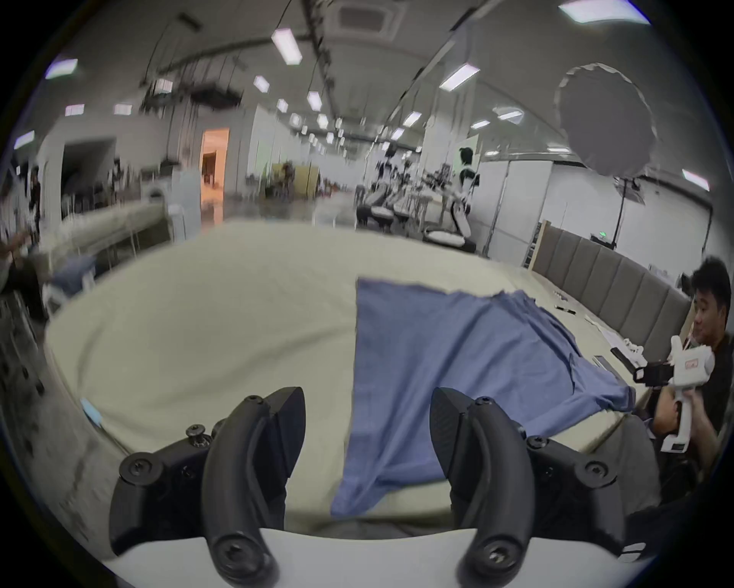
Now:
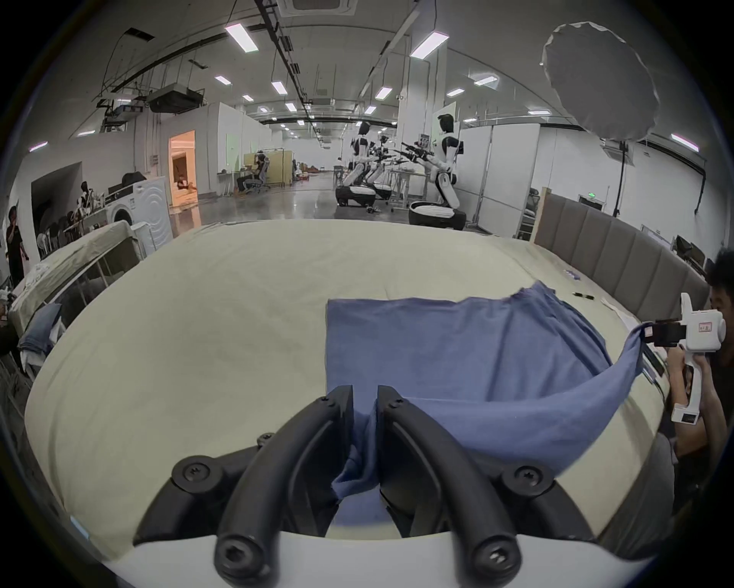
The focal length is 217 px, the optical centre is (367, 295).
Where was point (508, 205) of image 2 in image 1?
[517, 238]
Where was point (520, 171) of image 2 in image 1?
[531, 206]
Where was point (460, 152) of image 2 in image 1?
[476, 184]
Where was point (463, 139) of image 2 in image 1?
[480, 172]
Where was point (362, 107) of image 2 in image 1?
[390, 130]
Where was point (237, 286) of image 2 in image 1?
[289, 261]
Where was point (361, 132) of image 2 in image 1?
[387, 155]
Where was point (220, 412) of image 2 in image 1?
[283, 320]
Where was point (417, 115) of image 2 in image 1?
[441, 144]
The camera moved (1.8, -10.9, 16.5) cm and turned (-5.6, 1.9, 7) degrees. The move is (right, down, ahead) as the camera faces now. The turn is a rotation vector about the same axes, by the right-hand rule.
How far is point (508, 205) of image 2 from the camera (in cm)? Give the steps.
In image 1: (517, 238)
Lens distortion: too large to triangulate
Depth by eye ≈ 246.3 cm
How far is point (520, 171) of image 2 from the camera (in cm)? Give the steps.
In image 1: (531, 206)
Lens distortion: too large to triangulate
Depth by eye ≈ 207.6 cm
